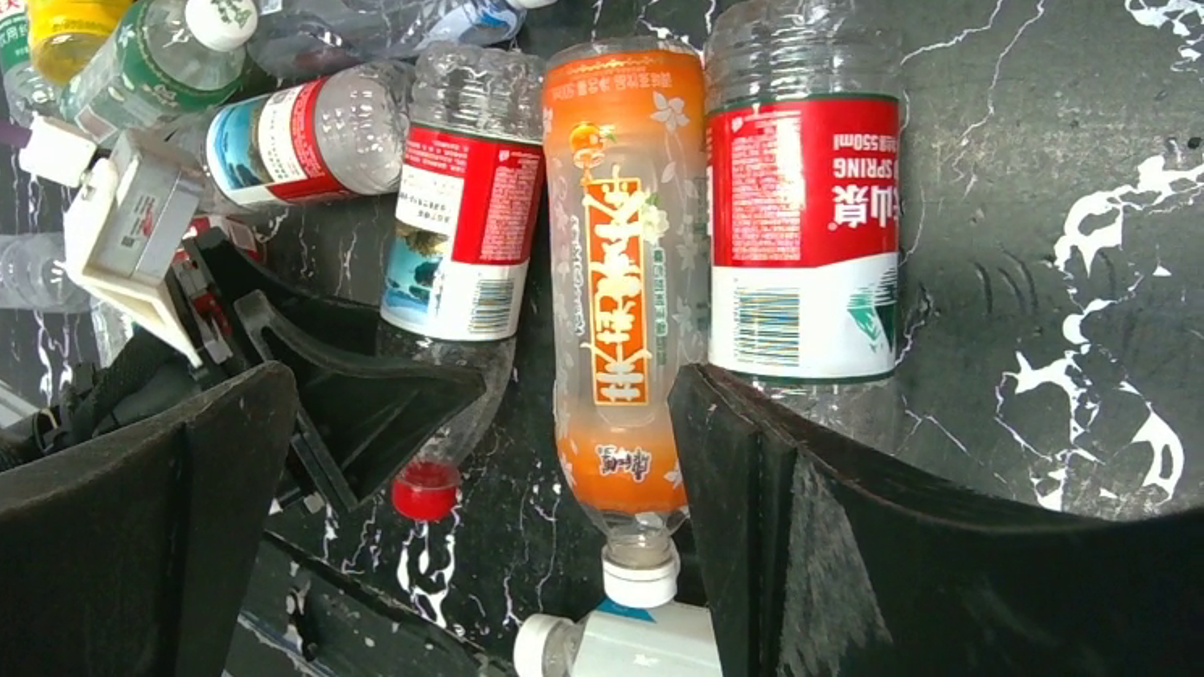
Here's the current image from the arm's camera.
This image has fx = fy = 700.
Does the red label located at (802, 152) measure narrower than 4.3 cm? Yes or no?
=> No.
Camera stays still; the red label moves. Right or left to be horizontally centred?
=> left
